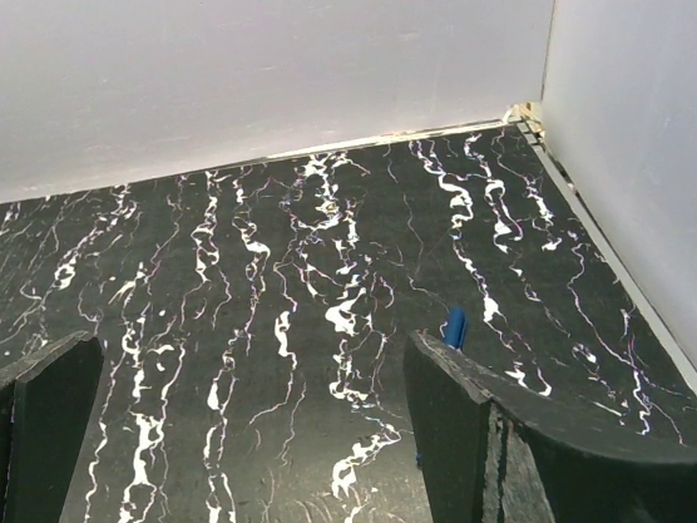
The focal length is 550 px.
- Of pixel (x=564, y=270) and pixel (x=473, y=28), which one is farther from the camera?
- pixel (x=473, y=28)
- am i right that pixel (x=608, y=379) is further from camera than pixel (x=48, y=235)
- no
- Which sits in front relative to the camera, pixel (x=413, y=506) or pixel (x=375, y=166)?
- pixel (x=413, y=506)
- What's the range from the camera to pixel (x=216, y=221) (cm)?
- 61.1 centimetres
